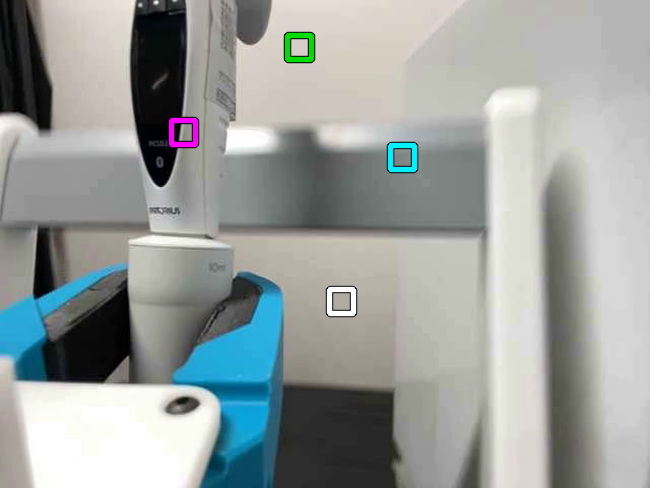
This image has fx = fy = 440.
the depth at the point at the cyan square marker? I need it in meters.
0.198
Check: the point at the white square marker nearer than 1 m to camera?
Yes
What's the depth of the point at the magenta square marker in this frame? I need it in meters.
0.109
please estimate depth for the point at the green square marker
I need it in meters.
0.820
